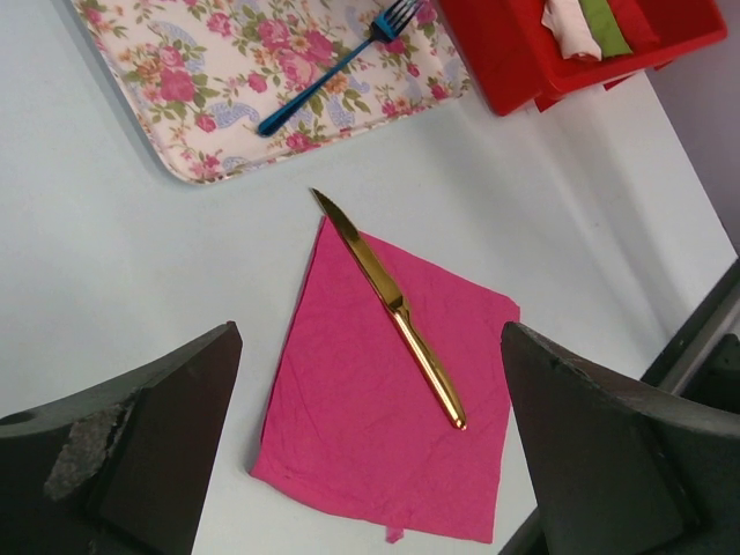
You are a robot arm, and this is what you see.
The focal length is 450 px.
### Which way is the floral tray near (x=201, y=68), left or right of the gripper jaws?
left

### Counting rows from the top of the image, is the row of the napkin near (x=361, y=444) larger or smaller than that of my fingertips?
larger

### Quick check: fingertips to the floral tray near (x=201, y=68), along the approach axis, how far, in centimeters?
23.5 centimeters

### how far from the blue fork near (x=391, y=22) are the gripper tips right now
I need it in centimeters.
35.7 centimeters

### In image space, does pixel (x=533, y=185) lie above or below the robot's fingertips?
above

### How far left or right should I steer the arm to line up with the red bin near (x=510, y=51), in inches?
right 5.0 inches

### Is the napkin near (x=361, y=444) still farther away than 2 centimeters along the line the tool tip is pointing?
yes

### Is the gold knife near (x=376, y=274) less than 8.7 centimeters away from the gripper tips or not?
no

